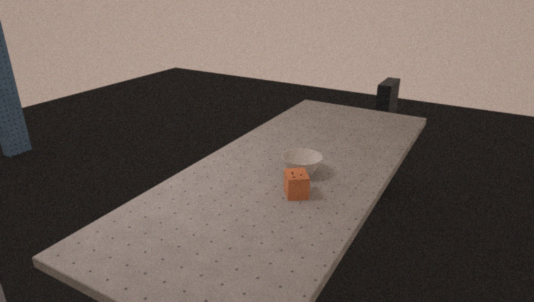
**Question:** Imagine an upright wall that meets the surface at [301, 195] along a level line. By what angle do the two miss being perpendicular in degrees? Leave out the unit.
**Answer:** 90

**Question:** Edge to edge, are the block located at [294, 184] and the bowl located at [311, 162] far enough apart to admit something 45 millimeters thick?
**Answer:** no

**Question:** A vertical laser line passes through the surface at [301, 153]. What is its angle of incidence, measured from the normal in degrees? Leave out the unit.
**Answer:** 67

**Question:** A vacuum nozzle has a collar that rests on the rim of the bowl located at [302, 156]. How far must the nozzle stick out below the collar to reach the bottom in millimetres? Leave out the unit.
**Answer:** 54

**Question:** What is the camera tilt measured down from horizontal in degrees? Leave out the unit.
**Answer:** 23

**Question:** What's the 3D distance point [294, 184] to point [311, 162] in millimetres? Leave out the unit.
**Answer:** 216

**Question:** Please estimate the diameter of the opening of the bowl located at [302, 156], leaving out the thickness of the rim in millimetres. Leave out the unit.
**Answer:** 124

